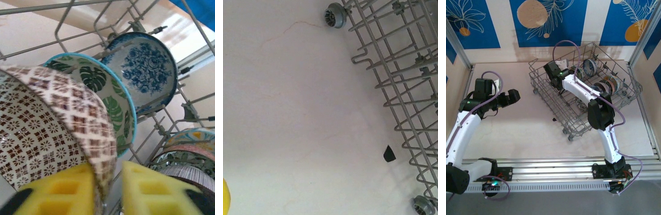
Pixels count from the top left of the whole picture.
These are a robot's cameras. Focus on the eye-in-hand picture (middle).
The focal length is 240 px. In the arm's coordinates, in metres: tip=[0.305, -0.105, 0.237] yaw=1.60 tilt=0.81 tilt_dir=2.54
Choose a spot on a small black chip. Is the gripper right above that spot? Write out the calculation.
Small black chip: at (390, 153)
Going straight down, the gripper lands at: (249, 160)
Offset right in the picture ≈ 0.213 m
Offset up in the picture ≈ 0.001 m
Picture right, in the arm's axes = (cos(yaw), sin(yaw)) = (cos(1.60), sin(1.60)) = (-0.029, 1.000)
Picture up, in the arm's axes = (-sin(yaw), cos(yaw)) = (-1.000, -0.029)
Move = offset right × picture right + offset up × picture up = 0.213 × (-0.029, 1.000) + 0.001 × (-1.000, -0.029) = (-0.007, 0.213) m
Goal = tip + move = (0.305, -0.105) + (-0.007, 0.213) = (0.298, 0.108) m
Length of the move = √((-0.007)² + 0.213²) = 0.213 m
Lined up (within 0.02 m)? 0.213 ≥ 0.02, so no
